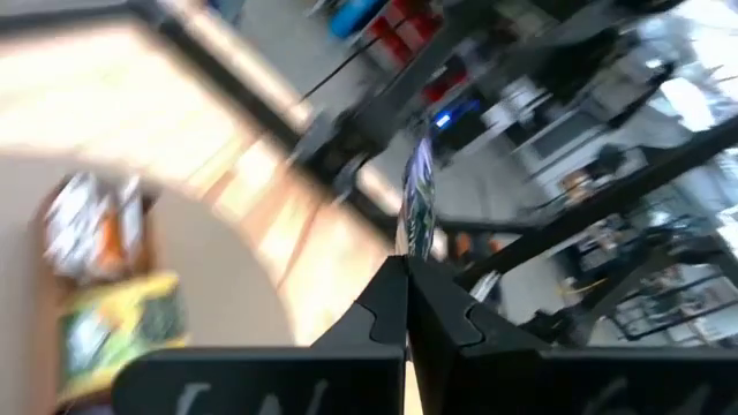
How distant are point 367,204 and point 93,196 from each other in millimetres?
455

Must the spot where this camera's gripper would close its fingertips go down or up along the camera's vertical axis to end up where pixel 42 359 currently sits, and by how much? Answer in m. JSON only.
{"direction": "down", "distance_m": 0.075}

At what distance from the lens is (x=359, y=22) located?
142.64 inches

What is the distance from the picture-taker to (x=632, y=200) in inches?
23.29

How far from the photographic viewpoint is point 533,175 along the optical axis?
16.718 ft

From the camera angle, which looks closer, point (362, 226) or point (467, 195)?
point (362, 226)

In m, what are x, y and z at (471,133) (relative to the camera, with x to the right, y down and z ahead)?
(1.012, -0.794, 3.815)

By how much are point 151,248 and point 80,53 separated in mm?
296

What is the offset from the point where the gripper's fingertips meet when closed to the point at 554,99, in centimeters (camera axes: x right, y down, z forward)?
(11.3, -9.4, 14.0)

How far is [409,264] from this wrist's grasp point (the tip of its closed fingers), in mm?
14

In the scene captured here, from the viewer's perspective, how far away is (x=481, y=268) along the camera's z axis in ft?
2.379

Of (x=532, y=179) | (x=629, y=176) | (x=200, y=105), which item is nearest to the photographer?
(x=200, y=105)

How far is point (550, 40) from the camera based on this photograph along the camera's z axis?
23.5 cm

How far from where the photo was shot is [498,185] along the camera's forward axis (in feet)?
17.159

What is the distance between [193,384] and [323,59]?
142.14 inches

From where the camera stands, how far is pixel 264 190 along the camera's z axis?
1.777 feet

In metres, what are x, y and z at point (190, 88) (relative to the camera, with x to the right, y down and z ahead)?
(-0.269, -0.182, 0.551)

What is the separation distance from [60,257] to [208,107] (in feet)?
1.185

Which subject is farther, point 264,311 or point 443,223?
point 443,223

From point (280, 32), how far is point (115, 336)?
3.183 metres

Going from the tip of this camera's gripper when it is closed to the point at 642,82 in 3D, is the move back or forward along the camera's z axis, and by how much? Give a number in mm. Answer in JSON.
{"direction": "forward", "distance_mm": 128}

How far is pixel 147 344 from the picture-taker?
263mm

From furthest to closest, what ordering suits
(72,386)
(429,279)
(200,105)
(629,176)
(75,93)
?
(629,176) → (200,105) → (75,93) → (72,386) → (429,279)

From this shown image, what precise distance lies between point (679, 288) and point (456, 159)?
2.858m

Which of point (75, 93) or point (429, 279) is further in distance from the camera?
point (75, 93)

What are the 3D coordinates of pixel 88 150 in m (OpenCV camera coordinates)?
(-0.293, -0.062, 0.381)

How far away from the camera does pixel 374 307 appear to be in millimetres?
73
